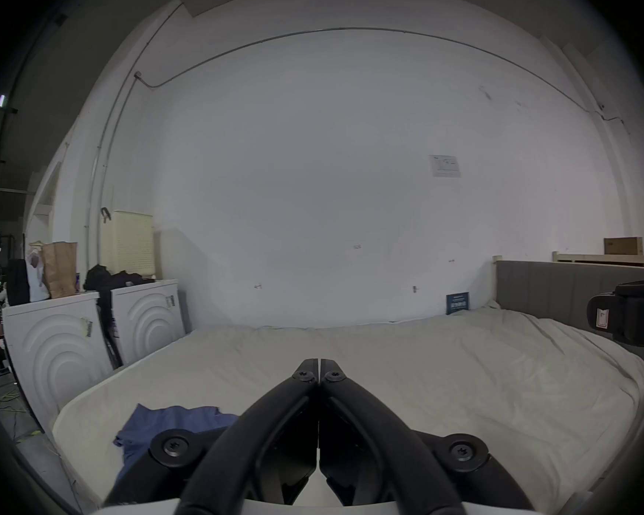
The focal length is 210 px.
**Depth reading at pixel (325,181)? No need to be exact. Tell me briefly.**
I'd say 1.3 m.

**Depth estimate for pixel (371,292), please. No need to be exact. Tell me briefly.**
1.2 m, roughly.

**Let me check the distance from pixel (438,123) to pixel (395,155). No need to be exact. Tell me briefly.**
About 0.5 m apart.

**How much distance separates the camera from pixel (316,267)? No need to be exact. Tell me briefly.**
Roughly 1.3 m from the viewpoint.

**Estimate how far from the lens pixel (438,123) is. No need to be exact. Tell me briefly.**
1.2 m from the camera.

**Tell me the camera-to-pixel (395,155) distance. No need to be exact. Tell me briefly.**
The depth is 1.2 m.

